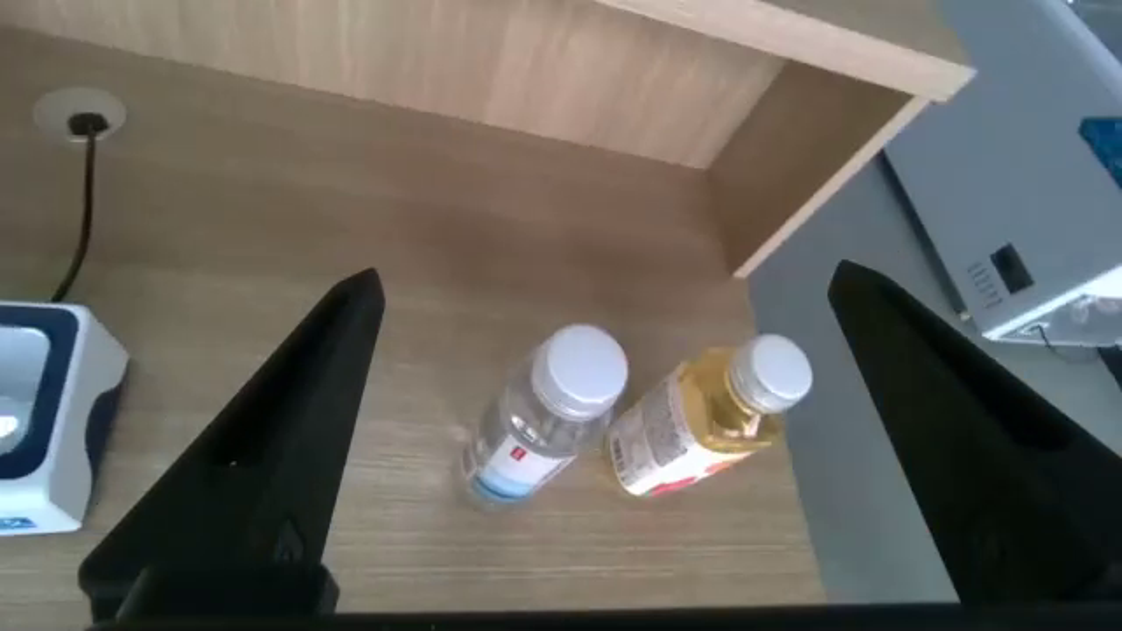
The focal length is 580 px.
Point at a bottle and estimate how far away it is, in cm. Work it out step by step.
Position in the image: (698, 423)
Edges: (684, 362), (733, 461)
Size in pixels = sqrt((733 - 684)^2 + (461 - 362)^2) = 110 px
Real size ≈ 6.4 cm
Depth = focal length * real size / size in pixels = 580 * 6.4 / 110 = 33.7 cm
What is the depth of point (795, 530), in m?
0.470
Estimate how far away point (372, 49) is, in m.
0.480
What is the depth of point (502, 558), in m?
0.385
